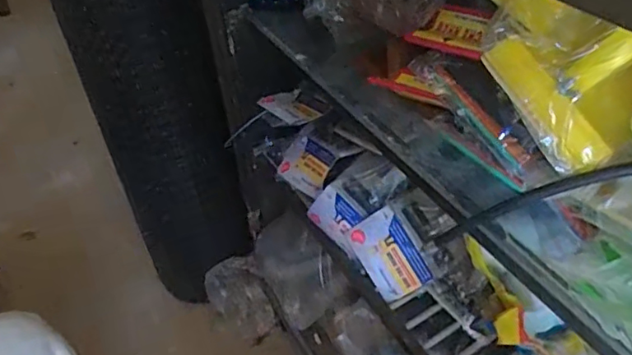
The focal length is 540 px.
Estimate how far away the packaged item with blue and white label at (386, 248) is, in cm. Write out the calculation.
Edges: (370, 215), (418, 292)
Real span ≈ 11.1 cm
Apparent span = √((418 - 370)² + (292 - 215)²) = 91 px
Distance = focal length × real span / apparent span = 540 × 11.1 / 91 = 65.9 cm
